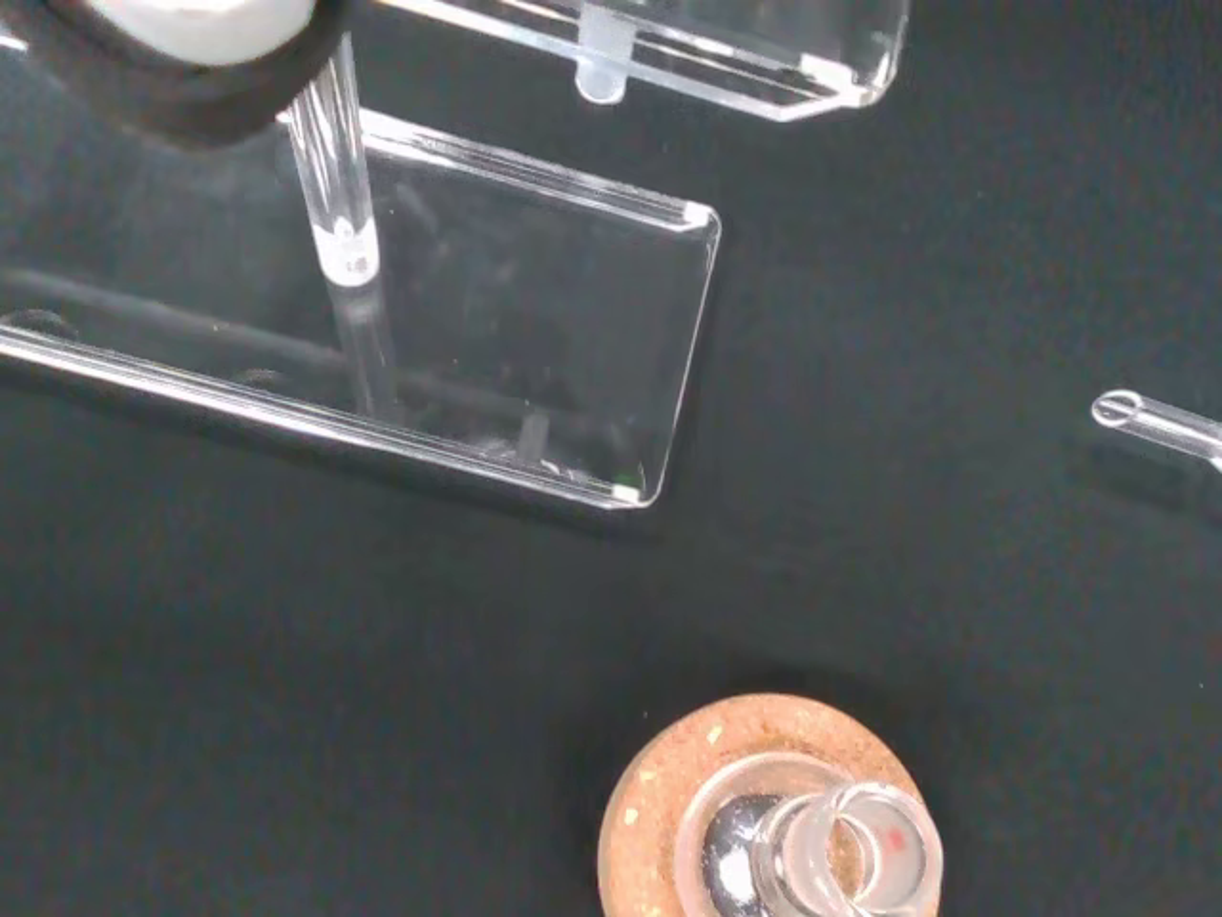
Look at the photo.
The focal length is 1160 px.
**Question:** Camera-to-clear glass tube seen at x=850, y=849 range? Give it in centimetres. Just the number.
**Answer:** 23.1

